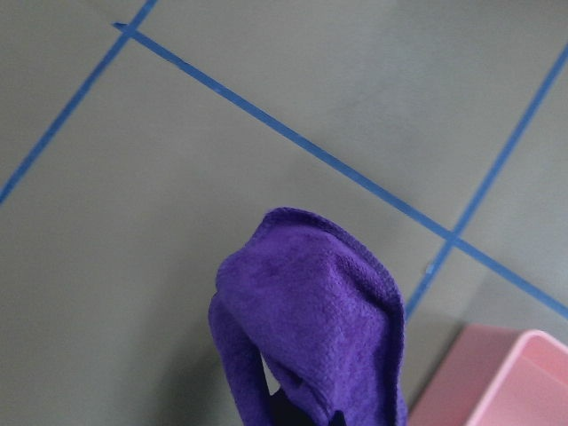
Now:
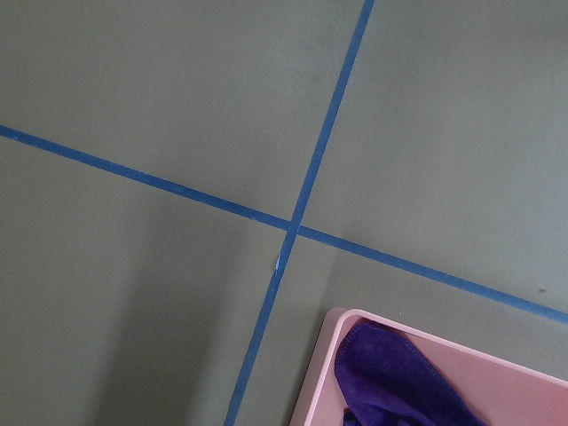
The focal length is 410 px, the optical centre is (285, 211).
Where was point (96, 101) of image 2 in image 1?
[297, 74]
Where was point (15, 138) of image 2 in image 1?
[217, 88]
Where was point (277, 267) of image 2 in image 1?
[427, 271]
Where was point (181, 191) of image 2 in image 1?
[356, 177]
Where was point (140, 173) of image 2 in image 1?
[323, 151]
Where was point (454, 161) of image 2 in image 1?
out of view
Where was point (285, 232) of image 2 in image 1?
[443, 240]
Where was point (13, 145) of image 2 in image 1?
[214, 95]
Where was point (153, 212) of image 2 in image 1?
[327, 190]
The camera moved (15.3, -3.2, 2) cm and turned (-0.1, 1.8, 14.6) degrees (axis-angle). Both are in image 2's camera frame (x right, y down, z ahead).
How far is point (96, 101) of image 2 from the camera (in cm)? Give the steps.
In image 1: (297, 74)
Lens distortion: small
Without the rotation = (297, 74) rotated by (0.1, -1.8, -14.6) degrees = (249, 76)
Shift in x = 249 − 96 = 153 px
Pixels from centre = 249 − 285 = -36 px
Depth = (focal length × move right − pixels from centre × move ahead) / shift = (410 × 15.3 − (-36) × 2) / 153 = (6273 − (-72)) / 153 = 6345 / 153 = 41.5 cm
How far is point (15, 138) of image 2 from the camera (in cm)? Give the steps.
In image 1: (217, 88)
Lens distortion: small
Without the rotation = (217, 88) rotated by (0.1, -1.8, -14.6) degrees = (175, 109)
Shift in x = 175 − 15 = 160 px
Pixels from centre = 175 − 285 = -110 px
Depth = (focal length × move right − pixels from centre × move ahead) / shift = (410 × 15.3 − (-110) × 2) / 160 = (6273 − (-220)) / 160 = 6493 / 160 = 40.6 cm
